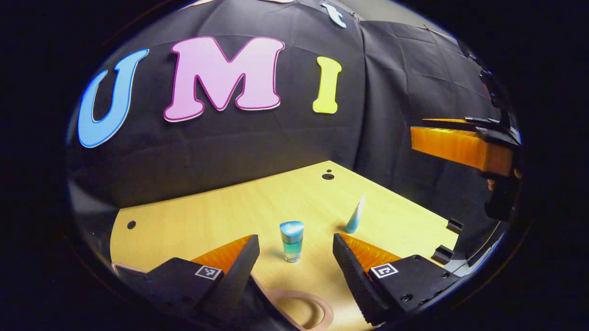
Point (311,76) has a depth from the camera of 0.488 m.
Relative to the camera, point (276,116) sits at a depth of 0.505 m.
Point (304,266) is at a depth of 0.269 m.
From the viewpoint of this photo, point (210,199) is 0.470 m away.
